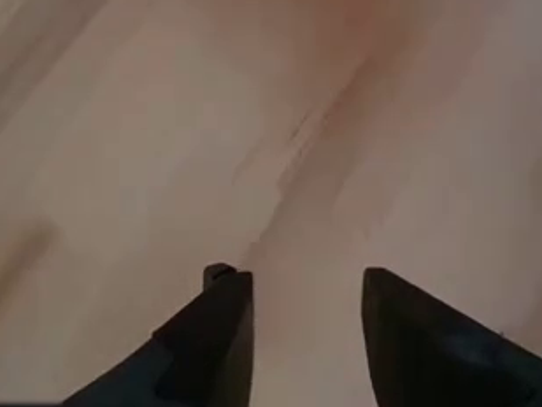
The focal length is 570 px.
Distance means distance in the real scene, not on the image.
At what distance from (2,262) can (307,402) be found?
139 mm

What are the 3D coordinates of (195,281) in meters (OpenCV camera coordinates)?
(-0.032, 0.033, 0.241)

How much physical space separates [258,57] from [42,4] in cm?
9.6

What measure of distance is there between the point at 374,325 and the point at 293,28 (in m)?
0.194

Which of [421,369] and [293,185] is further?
[293,185]

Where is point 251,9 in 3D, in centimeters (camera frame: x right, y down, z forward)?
(-0.9, -8.9, 26.0)

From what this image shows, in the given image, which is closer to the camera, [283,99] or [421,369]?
[421,369]

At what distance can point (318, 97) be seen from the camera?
0.260m

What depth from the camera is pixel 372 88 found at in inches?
10.44

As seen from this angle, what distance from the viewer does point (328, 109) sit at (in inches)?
10.24

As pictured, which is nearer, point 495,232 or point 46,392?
point 46,392

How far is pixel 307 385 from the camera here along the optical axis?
24.4 cm

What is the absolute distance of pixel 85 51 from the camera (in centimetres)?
24.4

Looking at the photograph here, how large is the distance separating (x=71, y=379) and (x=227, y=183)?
10.3cm

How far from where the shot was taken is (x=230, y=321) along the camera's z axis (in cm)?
8.1

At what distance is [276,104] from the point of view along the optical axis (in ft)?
0.841

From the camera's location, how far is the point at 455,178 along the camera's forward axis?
0.267m

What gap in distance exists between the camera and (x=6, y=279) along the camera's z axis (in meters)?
0.228

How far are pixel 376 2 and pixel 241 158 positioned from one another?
0.333 ft

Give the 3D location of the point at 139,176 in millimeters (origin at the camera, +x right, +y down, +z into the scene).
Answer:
(-56, -12, 242)

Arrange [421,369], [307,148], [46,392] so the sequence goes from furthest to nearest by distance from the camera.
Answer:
[307,148], [46,392], [421,369]

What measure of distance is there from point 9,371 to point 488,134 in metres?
0.236

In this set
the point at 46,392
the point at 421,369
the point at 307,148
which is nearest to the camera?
the point at 421,369
